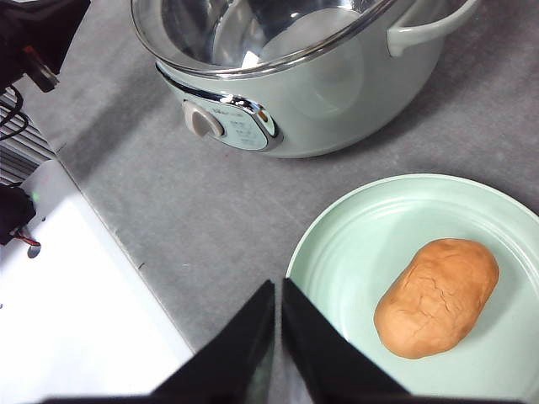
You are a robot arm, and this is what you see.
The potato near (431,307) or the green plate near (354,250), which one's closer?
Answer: Pretty sure it's the potato.
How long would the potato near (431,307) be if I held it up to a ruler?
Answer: I'd say 8.8 centimeters.
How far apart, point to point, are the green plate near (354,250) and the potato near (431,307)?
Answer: Close to 8.8 centimeters.
